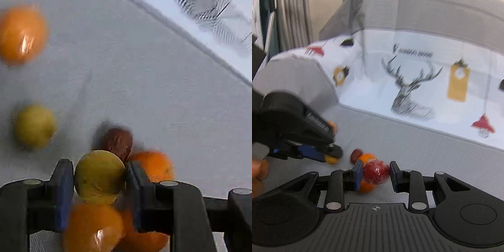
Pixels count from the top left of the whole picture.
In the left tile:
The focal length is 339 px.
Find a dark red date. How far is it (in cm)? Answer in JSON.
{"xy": [117, 139], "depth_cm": 22.8}
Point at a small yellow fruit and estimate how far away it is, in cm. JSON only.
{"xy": [99, 176], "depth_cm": 14.5}
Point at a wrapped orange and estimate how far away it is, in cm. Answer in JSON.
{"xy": [18, 32], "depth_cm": 21.1}
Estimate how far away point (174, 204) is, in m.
0.093
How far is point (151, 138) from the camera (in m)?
0.260
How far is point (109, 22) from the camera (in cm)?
28.6
